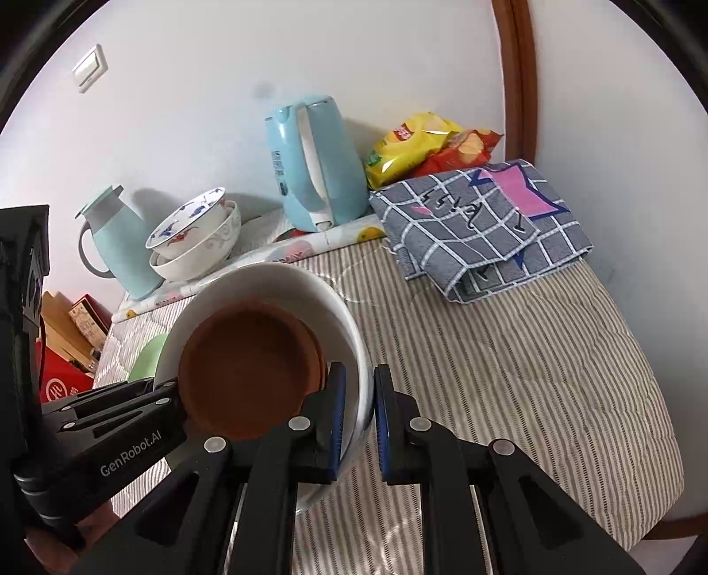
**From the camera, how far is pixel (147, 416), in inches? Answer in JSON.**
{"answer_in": 2.9}

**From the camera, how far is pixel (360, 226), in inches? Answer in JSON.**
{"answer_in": 14.7}

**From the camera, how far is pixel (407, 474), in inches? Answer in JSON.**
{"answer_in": 2.5}

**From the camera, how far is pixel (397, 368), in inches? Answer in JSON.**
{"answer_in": 10.4}

